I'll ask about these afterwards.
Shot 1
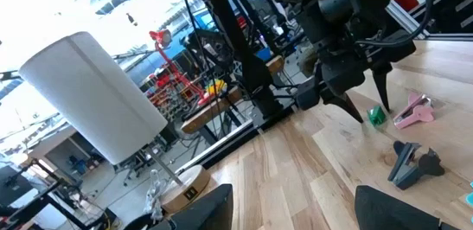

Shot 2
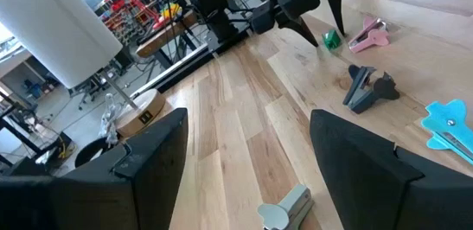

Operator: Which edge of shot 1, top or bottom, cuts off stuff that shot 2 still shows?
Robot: bottom
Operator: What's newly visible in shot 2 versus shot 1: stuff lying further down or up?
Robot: down
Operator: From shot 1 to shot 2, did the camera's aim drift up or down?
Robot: down
